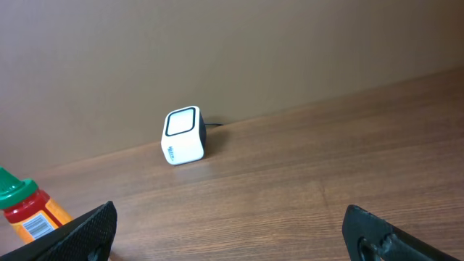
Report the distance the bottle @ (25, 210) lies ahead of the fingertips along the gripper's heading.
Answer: 13.6 cm.
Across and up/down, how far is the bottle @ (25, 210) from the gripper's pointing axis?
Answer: 24.1 cm to the left and 12.9 cm down.
